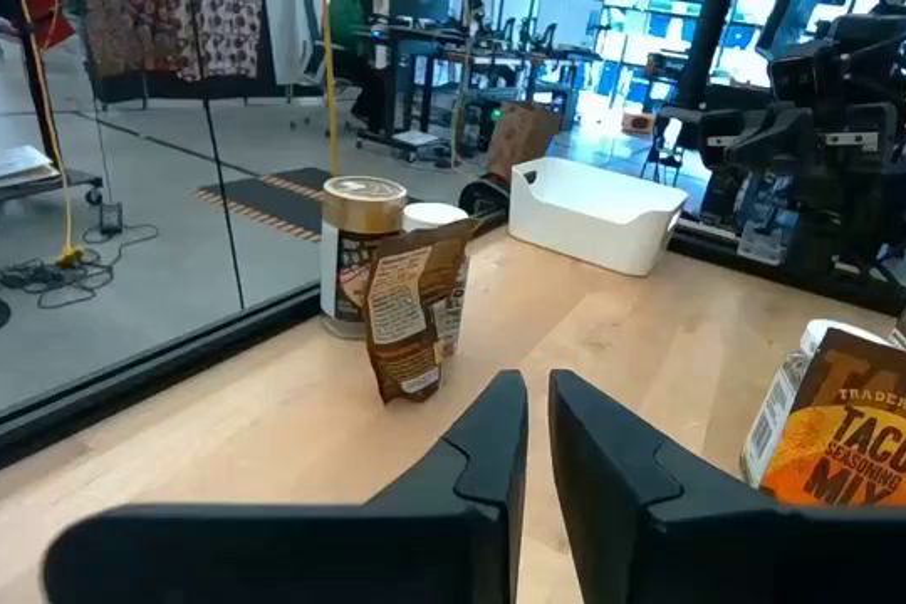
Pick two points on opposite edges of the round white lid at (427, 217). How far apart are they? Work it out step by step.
Real size ≈ 4.3 cm
Edges: (403, 217), (467, 217)
Size in the image = 467 - 403 = 64 px
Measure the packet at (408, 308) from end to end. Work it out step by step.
Real size ≈ 11.1 cm
Edges: (388, 400), (426, 230)
Size in the image = √((426 - 388)² + (400 - 230)²) = 174 px
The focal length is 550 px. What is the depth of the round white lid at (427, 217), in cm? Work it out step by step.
Distance = focal length · real size / size in the image = 550 · 4.3 / 64 = 37.0 cm
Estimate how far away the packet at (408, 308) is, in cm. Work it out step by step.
Distance = focal length · real size / size in the image = 550 · 11.1 / 174 = 35.1 cm
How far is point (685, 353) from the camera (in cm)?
47.2
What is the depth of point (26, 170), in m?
2.57
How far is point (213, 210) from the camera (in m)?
2.92
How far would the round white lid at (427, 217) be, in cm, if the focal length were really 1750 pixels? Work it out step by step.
Distance = focal length · real size / size in the image = 1750 · 4.3 / 64 = 117.6 cm
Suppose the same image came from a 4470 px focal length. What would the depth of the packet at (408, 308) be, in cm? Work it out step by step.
Distance = focal length · real size / size in the image = 4470 · 11.1 / 174 = 285.2 cm
